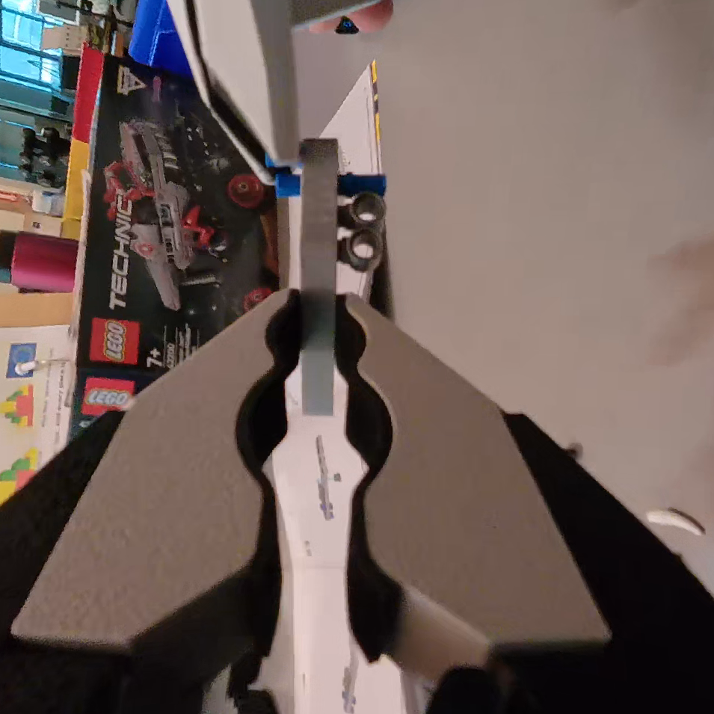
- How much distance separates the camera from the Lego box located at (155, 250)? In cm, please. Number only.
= 41.8
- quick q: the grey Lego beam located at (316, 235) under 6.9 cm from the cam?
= No
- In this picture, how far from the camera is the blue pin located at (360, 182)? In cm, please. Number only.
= 13.6
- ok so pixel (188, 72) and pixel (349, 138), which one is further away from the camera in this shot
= pixel (188, 72)
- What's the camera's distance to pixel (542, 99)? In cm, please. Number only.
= 23.0
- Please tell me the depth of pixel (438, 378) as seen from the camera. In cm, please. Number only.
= 10.6
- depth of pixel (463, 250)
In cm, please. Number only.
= 26.2
